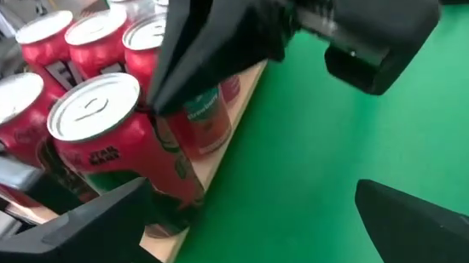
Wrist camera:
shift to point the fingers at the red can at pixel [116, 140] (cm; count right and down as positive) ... -7.3, -0.4
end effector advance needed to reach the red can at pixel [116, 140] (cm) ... 4.9
